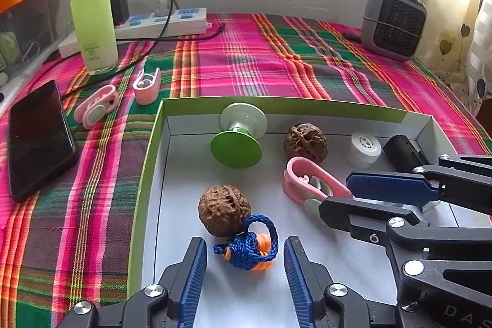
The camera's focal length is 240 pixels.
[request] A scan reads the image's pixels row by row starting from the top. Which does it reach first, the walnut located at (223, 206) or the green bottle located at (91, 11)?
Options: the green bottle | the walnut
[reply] the green bottle
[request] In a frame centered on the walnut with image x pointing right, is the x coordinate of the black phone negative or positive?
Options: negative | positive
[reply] negative
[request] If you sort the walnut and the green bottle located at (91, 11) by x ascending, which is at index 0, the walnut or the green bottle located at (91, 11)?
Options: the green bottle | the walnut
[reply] the green bottle
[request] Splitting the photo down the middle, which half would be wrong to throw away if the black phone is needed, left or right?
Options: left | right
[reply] left
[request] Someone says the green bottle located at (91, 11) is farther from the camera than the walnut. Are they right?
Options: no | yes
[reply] yes
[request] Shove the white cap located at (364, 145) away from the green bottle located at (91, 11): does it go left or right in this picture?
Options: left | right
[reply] right
